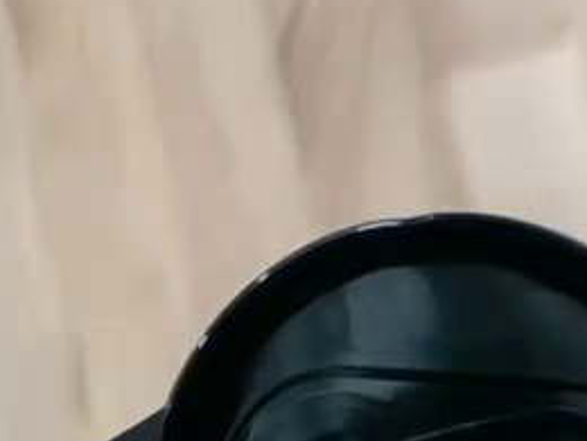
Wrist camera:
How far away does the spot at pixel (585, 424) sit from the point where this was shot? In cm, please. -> 6.3 cm.
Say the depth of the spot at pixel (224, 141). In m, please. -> 0.249 m.
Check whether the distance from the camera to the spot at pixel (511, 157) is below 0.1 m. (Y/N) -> N.
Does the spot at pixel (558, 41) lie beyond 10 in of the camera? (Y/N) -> N.
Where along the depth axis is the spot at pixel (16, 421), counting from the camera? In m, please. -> 0.266 m.
